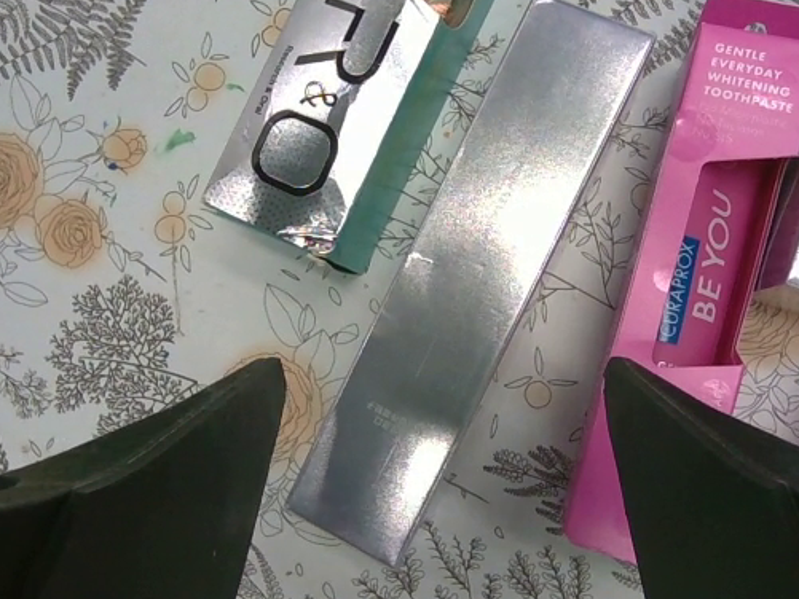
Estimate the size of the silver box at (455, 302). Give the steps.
Physical span ~ 16.5 cm
Endpoints: (340, 537), (596, 17)
Span in the image = sqrt((596 - 340)**2 + (537 - 17)**2) = 580 px
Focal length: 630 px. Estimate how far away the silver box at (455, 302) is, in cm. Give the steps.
Depth = focal length * physical span / span in the image = 630 * 16.5 / 580 = 17.9 cm
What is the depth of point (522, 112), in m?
0.18
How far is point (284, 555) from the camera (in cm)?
22.2
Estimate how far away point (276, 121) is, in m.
0.19
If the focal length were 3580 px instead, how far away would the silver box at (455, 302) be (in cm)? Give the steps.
Depth = focal length * physical span / span in the image = 3580 * 16.5 / 580 = 101.8 cm
